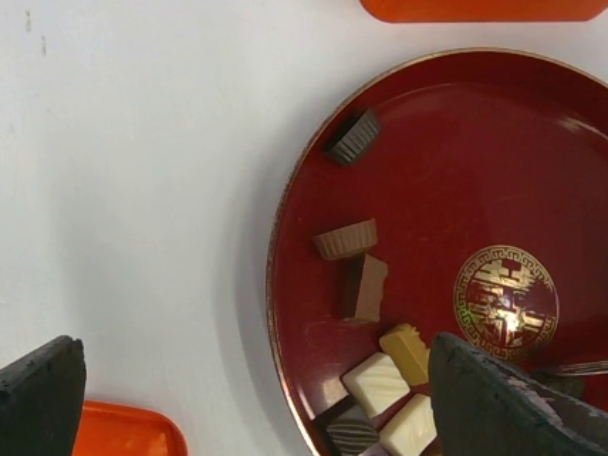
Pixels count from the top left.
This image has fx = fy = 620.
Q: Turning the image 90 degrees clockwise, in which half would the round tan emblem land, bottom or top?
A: bottom
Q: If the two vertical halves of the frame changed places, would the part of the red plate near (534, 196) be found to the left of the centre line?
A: yes
